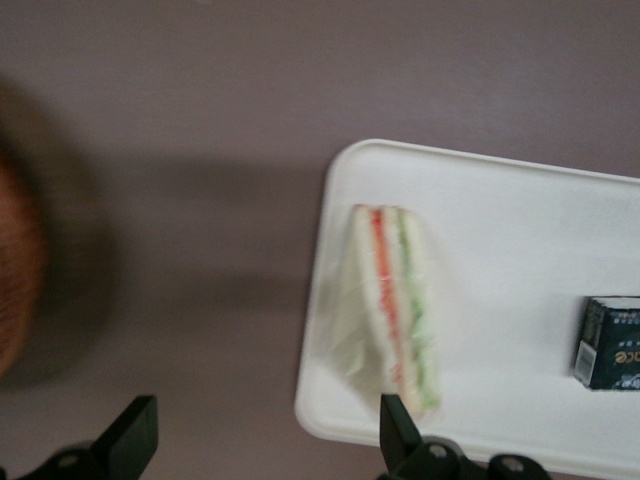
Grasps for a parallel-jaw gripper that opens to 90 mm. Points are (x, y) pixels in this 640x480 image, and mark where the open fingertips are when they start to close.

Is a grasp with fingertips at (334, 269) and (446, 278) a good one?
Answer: Yes

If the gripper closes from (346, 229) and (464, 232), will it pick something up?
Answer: No

